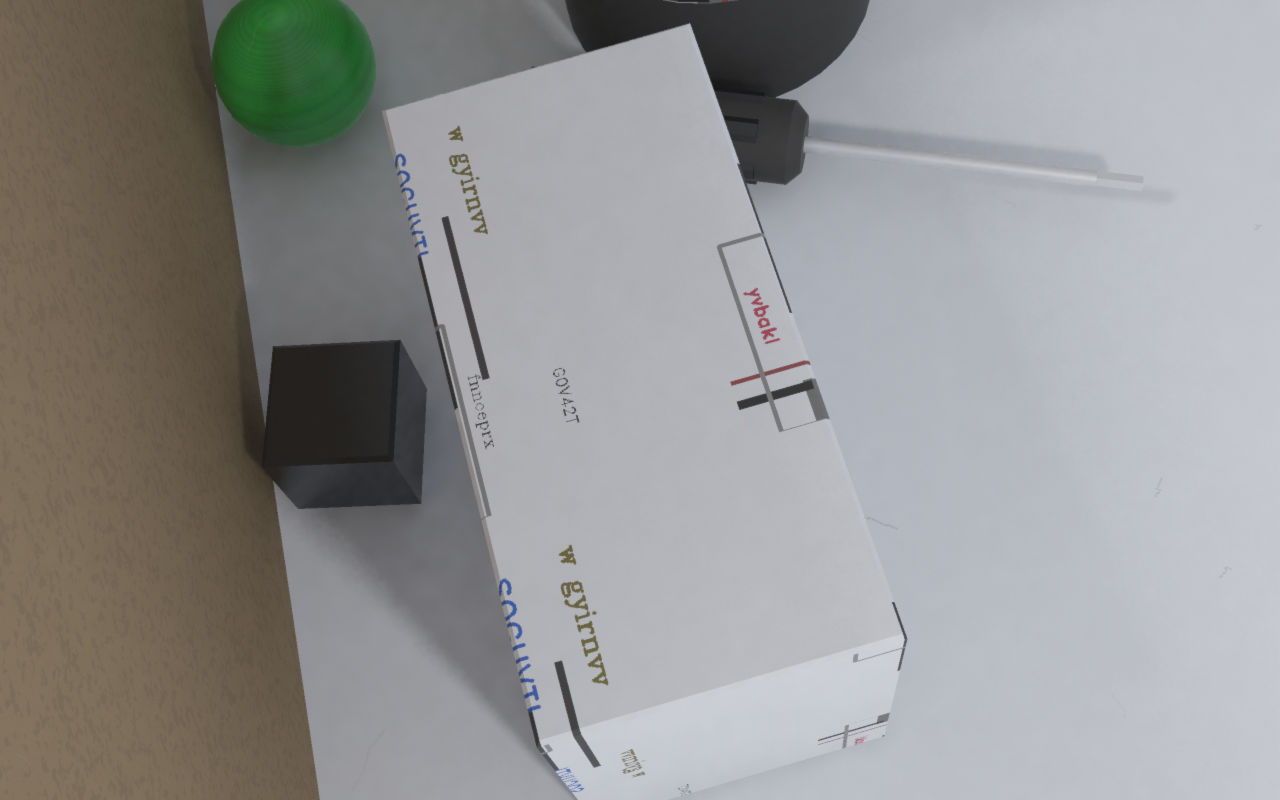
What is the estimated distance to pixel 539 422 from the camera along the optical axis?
0.856ft

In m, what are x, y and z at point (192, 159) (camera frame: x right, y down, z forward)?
(-0.099, -0.053, 0.346)

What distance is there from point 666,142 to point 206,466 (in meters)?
0.106

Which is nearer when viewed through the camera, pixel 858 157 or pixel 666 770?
pixel 666 770

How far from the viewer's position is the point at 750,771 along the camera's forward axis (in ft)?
1.000

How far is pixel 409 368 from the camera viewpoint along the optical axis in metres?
0.333

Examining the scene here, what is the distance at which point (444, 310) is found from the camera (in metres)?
0.271

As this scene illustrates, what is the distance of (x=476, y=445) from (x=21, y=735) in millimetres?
93

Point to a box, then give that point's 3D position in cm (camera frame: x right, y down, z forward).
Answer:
[643, 428], at (0.1, 0.5, 25.9)

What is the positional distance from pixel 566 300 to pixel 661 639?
6.2 cm

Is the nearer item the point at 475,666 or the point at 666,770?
the point at 666,770

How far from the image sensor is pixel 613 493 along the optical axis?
0.255 meters

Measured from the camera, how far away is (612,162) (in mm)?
280

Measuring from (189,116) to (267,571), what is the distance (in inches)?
4.23

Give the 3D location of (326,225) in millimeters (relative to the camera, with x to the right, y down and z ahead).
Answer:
(-74, -41, 370)

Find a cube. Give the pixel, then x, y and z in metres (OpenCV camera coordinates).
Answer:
(345, 424), at (-0.060, 0.005, 0.318)

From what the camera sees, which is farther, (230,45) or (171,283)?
(230,45)

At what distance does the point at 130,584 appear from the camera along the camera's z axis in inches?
9.36

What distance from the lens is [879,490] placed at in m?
0.331
